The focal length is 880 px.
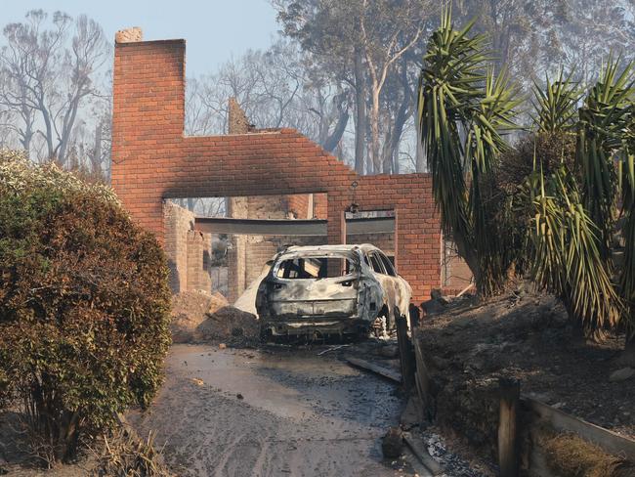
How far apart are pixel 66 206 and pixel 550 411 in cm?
465

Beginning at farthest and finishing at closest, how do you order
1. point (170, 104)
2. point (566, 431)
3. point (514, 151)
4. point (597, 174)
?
point (170, 104)
point (514, 151)
point (597, 174)
point (566, 431)

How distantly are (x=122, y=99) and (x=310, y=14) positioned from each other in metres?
34.1

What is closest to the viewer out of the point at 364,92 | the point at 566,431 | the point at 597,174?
the point at 566,431

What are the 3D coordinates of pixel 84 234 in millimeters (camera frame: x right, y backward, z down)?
(-2117, -8031, -40)

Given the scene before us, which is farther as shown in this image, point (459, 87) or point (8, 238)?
point (459, 87)

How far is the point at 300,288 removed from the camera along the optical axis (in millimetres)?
13469

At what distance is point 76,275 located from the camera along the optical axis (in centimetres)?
779

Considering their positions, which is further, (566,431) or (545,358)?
(545,358)

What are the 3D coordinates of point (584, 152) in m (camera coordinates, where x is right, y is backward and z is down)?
(2.61, -8.63, -0.83)

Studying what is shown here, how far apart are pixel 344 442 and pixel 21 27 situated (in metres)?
64.2

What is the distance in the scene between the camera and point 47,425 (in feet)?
26.4

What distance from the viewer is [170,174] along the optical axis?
771 inches

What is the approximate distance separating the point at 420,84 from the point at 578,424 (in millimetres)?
5635

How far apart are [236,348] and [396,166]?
46314 mm

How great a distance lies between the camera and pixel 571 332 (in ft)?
31.6

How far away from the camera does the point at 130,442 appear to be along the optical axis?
8008 millimetres

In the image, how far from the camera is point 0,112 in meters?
64.0

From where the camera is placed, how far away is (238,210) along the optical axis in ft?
95.6

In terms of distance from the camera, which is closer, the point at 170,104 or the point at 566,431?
the point at 566,431

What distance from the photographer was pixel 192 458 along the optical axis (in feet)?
27.7

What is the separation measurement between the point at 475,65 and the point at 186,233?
1735cm

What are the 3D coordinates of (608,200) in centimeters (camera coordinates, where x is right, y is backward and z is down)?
(291, -884, -38)
